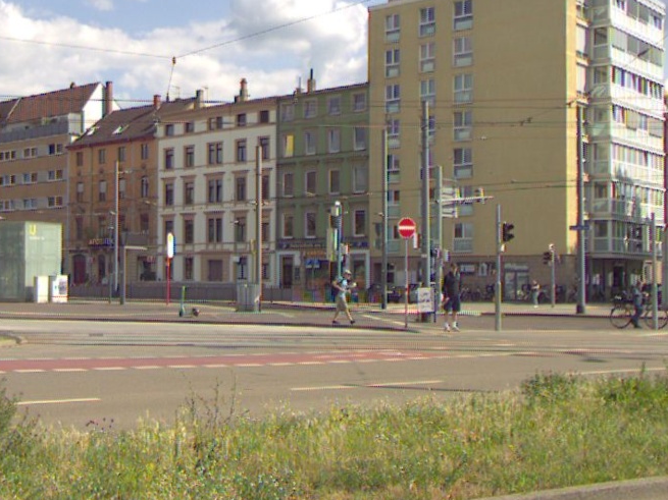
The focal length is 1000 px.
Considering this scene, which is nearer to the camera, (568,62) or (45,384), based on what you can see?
(45,384)

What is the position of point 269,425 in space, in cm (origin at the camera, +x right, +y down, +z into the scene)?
(-57, 146, 881)

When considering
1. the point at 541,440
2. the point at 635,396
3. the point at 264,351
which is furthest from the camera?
the point at 264,351

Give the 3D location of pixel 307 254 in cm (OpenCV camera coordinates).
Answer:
(-223, 28, 7822)

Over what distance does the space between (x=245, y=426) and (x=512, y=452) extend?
6.85ft

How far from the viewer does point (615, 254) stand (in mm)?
84855

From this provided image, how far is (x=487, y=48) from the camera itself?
259ft

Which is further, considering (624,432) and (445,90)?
(445,90)

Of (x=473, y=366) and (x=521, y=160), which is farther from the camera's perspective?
(x=521, y=160)

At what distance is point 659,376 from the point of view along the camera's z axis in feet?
43.0

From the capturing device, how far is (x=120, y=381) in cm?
1252

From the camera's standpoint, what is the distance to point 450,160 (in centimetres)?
8142

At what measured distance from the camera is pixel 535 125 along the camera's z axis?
7690cm

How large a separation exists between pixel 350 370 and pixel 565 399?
4.97 metres

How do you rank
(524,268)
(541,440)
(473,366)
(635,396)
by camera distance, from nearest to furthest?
(541,440), (635,396), (473,366), (524,268)

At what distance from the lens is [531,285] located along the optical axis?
6516cm

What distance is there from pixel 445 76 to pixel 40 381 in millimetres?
71109

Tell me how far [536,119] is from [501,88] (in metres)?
3.52

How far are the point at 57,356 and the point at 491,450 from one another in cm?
901

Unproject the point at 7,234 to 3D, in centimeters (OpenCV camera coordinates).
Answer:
(-1728, -78, 5148)

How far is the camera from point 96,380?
12536 mm

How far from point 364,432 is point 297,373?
691cm

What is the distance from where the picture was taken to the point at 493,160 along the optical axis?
258 ft
